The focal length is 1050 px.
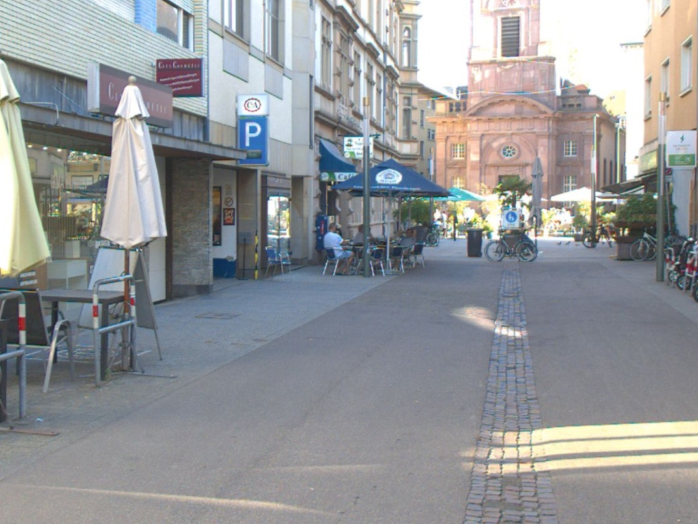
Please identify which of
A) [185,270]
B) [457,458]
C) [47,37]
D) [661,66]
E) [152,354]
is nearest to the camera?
[457,458]

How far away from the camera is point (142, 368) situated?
10.5 meters

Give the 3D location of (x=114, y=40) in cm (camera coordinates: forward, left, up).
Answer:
(1551, 351, 316)

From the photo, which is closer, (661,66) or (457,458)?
(457,458)

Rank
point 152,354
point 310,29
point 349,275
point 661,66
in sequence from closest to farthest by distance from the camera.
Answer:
point 152,354 → point 349,275 → point 310,29 → point 661,66

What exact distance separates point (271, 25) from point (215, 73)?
691 centimetres

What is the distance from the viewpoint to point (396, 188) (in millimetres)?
28063

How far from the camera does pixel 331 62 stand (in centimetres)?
3573

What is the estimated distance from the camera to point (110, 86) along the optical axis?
529 inches

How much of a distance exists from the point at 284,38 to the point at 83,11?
1415 cm

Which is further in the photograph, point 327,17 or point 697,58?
point 327,17

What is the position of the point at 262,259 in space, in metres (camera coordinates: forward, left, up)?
(25.75, 2.15, 0.06)

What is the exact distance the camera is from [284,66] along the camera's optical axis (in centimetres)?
2812

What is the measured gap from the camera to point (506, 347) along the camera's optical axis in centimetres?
1382

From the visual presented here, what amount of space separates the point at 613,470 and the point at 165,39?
13420 millimetres

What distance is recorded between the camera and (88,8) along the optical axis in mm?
14504

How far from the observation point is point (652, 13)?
4180cm

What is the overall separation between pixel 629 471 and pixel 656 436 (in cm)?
120

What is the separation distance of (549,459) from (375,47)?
39345 mm

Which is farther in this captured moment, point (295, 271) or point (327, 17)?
point (327, 17)

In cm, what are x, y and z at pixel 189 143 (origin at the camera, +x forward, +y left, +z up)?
(1694, 260, 183)

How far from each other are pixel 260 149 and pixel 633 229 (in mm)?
18456

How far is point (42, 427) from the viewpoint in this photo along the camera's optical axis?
25.5 feet
